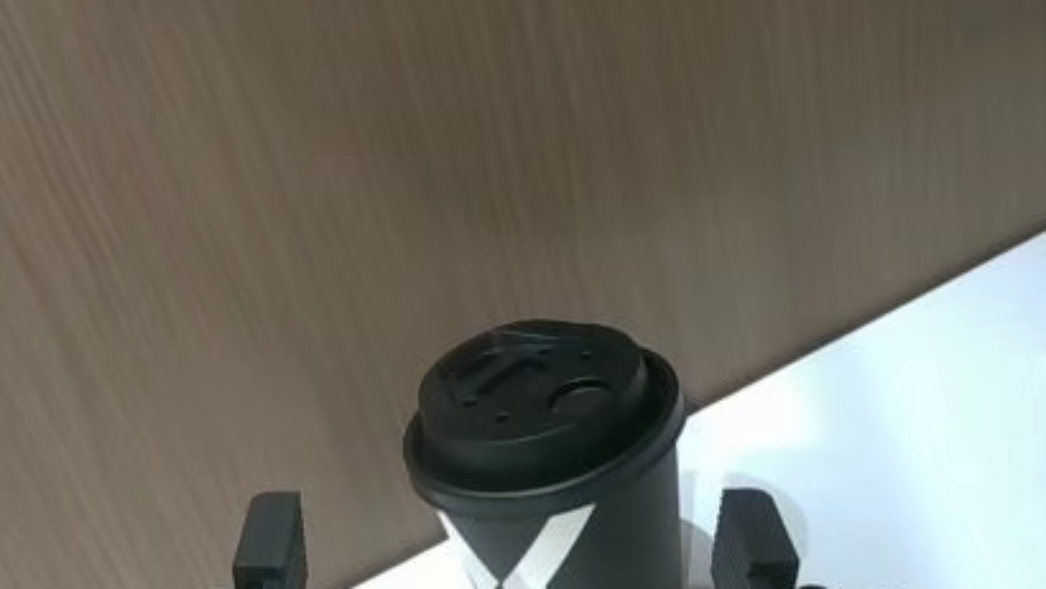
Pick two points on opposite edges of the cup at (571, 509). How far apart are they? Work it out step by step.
Physical size ≈ 7.5 cm
Opposite edges: (438, 511), (678, 508)
Apparent size = √((678 − 438)² + (511 − 508)²) = 240 px
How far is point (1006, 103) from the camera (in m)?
0.502
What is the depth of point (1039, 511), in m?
0.358
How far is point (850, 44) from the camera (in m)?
0.450
